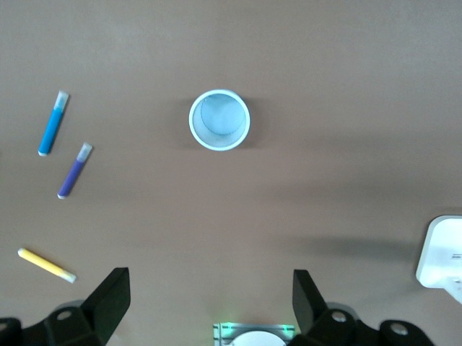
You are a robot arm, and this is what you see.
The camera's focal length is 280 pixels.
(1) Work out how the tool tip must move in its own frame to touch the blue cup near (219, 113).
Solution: left 0.010 metres, up 0.128 metres, forward 0.354 metres
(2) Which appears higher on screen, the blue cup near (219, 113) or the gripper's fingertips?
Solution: the blue cup near (219, 113)
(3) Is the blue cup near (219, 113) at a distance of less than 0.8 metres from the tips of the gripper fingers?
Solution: yes
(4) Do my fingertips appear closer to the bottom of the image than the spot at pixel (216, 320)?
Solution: no
